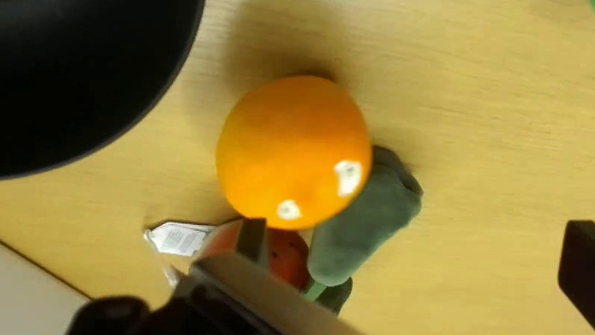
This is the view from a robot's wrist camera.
Q: Need the closer of point (182, 231) and the orange ball at (294, 149) to the camera.
A: orange ball at (294, 149)
Q: How far away does the plush at (364, 222) sit from the point where this was shot? Answer in m. Just the number.
A: 0.317
Q: What is the distance between the camera and point (208, 327)? Answer in m. Just the number.
A: 0.105
Q: is point (266, 28) behind point (105, 29) depth-wise
Answer yes or no.
A: Yes
Q: Which sits in front relative to the camera, point (177, 173) or point (254, 309)?
A: point (254, 309)
Q: What's the depth of point (295, 180) in this frame? Answer in m. Just the number.
A: 0.234
